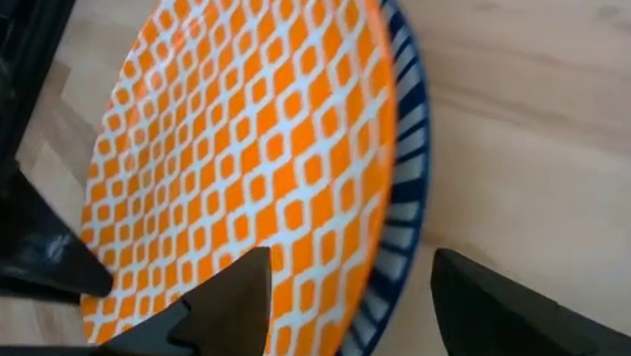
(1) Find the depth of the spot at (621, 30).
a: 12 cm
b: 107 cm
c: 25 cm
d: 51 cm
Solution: a
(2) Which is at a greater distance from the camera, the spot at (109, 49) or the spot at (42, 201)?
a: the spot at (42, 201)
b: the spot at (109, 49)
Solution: b
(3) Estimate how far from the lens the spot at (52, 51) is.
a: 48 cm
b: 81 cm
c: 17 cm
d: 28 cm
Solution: a
